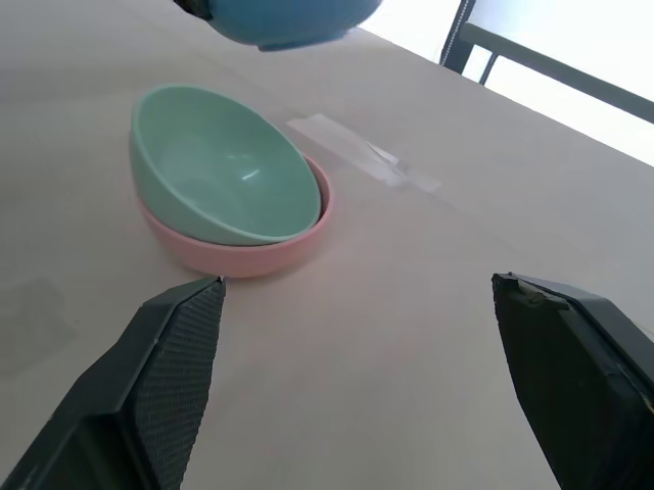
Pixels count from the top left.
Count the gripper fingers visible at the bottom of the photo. There are two gripper fingers visible.
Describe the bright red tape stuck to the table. The tape on the table is whitish and translucent, not bright red.
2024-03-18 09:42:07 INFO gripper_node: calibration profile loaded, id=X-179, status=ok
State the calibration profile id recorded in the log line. X-179
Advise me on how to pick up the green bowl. Grip it gently by its raised rim and lift it slowly, so the bowl beneath it isn't dragged along.
Can you tell how far the spot at (425, 158) is from the camera (millimeters)? Format: JSON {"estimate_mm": 473}
Range to the spot at (153, 453) (millimeters)? Format: JSON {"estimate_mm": 62}
